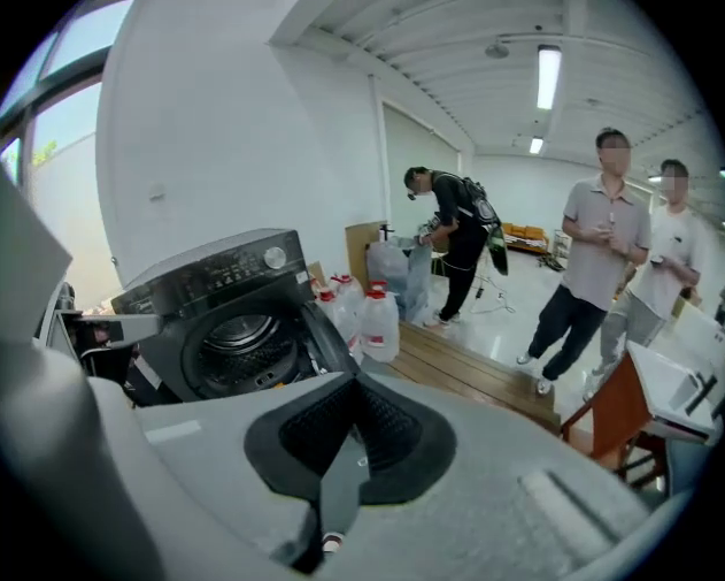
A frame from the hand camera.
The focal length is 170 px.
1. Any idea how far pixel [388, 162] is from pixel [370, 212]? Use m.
0.80 meters
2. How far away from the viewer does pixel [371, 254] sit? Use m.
1.75 meters
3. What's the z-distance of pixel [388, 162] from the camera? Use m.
1.85 meters
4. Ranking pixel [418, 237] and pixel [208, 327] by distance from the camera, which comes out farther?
pixel [418, 237]
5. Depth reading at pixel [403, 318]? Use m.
1.74 meters
